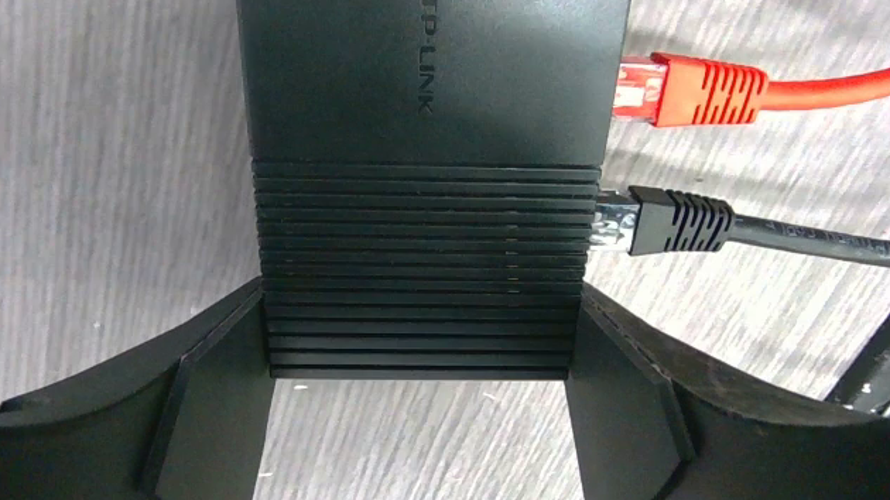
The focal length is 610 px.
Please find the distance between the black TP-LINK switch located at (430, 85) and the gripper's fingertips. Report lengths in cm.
6.0
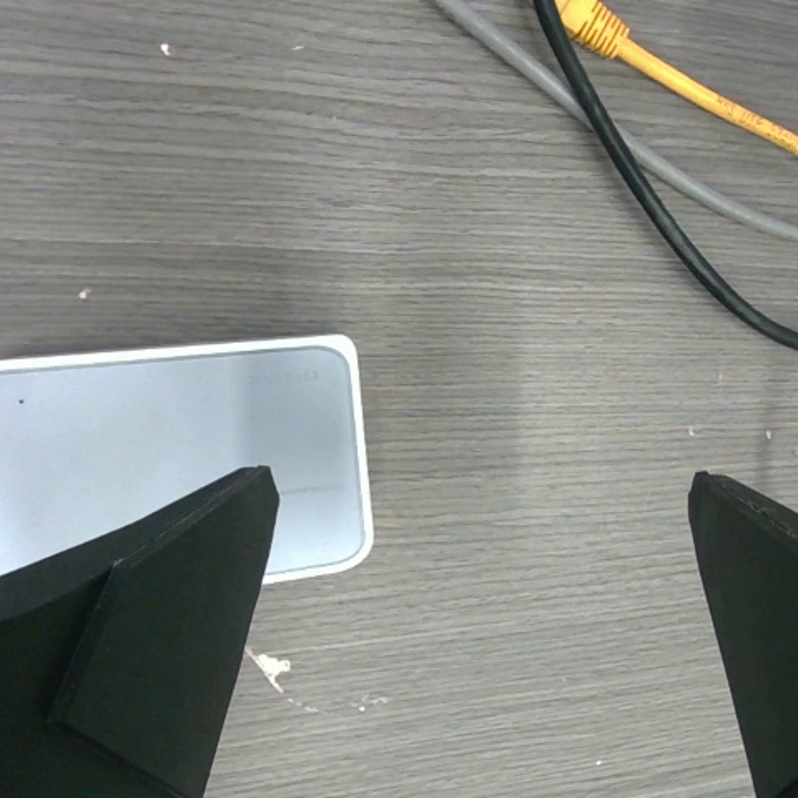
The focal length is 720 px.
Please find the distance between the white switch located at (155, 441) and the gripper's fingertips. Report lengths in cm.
9.7
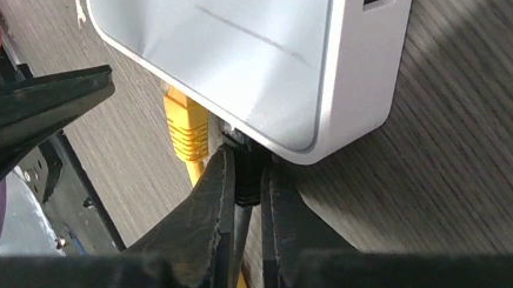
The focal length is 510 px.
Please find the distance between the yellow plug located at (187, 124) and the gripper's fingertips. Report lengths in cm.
2.3
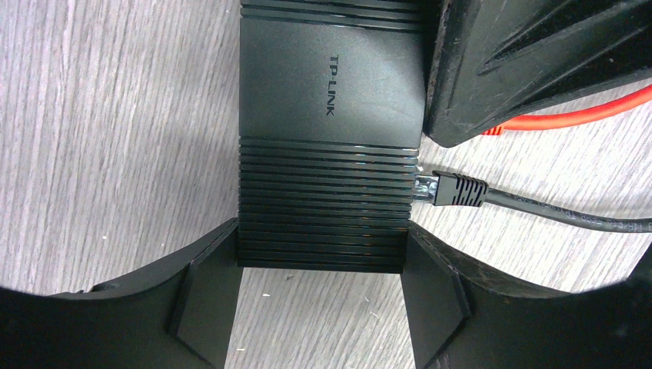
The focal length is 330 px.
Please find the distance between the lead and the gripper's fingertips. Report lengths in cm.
11.8
